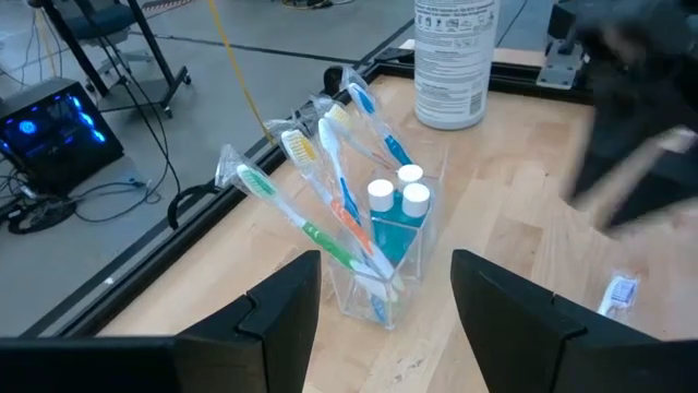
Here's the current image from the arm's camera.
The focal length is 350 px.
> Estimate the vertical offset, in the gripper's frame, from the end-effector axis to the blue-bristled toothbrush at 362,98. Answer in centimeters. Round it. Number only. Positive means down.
-3
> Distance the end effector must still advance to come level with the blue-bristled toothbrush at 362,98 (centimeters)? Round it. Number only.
22
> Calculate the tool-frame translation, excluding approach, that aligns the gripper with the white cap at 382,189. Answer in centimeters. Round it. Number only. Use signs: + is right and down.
[2, 4]
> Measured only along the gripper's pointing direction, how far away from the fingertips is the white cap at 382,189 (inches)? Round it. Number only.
8
